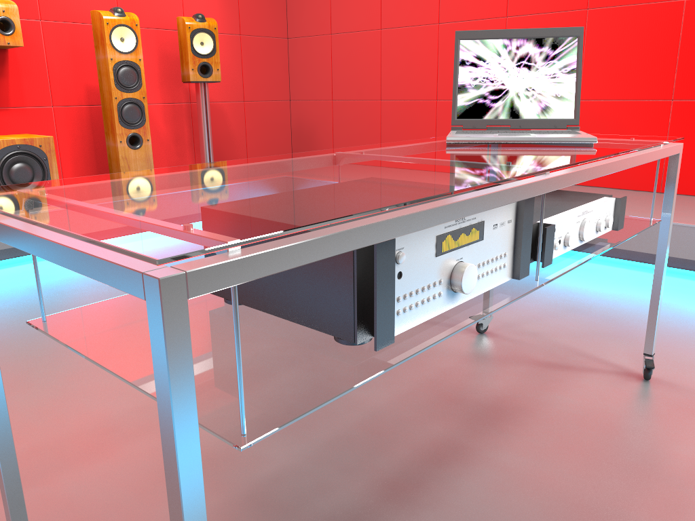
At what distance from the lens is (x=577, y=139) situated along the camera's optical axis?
53.9 inches

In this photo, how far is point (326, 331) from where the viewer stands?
2.71 feet

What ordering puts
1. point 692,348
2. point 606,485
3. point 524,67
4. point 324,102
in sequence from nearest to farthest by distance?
1. point 606,485
2. point 524,67
3. point 692,348
4. point 324,102

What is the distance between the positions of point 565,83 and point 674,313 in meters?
1.13

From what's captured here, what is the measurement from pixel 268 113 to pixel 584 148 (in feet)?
13.1

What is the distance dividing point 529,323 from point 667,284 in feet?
2.75

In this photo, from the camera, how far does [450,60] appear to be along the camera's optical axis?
406cm

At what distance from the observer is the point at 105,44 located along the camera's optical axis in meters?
3.42

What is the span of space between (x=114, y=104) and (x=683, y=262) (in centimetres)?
314

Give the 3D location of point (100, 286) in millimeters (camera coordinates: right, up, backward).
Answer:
(-1091, -116, -2662)

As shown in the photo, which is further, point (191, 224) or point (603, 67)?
point (603, 67)

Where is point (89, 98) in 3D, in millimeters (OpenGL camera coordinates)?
(-1666, 1047, -3894)

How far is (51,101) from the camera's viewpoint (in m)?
3.72

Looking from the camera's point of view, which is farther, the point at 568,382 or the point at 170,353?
the point at 568,382

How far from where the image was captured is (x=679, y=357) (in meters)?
1.89

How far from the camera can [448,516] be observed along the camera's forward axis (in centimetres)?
120

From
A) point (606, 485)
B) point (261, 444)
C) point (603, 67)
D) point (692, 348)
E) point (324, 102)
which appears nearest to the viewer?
point (606, 485)

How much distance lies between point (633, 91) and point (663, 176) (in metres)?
0.50

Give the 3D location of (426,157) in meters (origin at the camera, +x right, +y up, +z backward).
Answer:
(0.15, 0.20, -1.18)

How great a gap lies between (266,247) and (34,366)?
163cm

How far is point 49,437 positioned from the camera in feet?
4.89

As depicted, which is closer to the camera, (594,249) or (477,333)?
(594,249)

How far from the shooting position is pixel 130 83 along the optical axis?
352 cm
